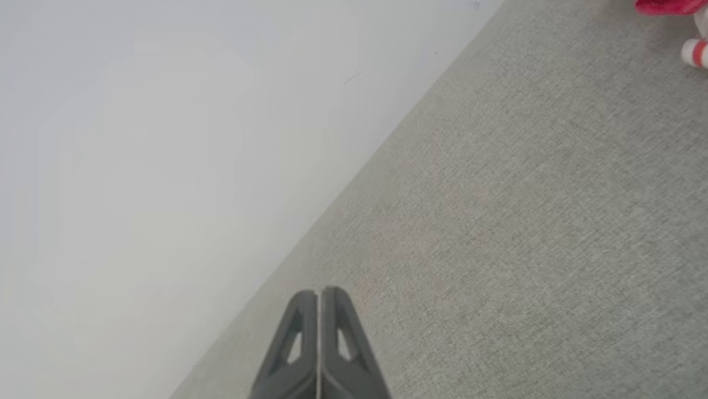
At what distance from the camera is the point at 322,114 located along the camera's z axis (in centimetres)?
58.5

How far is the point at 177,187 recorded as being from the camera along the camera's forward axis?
1.910 ft

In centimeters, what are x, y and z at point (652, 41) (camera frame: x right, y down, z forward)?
(13.9, -7.4, 22.8)

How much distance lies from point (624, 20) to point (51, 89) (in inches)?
20.67

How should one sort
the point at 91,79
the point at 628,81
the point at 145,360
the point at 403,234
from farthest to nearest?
1. the point at 145,360
2. the point at 91,79
3. the point at 403,234
4. the point at 628,81

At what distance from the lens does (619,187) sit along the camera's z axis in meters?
0.20

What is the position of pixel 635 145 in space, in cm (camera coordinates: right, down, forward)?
(11.8, -2.2, 20.4)

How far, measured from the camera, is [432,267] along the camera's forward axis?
261 millimetres

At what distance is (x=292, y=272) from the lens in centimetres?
42.1

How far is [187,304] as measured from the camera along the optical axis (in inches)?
26.24

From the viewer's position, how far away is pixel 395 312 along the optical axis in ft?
0.87

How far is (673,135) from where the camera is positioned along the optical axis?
0.19 meters

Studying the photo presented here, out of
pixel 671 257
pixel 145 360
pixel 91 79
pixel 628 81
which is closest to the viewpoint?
pixel 671 257

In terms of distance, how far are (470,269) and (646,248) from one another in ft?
0.27

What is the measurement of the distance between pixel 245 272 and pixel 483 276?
19.51 inches

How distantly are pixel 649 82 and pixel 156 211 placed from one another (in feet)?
1.78

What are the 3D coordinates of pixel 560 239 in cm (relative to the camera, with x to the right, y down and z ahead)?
(8.9, 1.8, 20.7)

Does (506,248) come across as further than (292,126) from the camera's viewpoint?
No

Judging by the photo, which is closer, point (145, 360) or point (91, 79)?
point (91, 79)

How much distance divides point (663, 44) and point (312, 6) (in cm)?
39.0

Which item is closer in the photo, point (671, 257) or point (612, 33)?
point (671, 257)

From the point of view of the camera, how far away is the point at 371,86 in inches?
22.89

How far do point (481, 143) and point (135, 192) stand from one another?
451mm
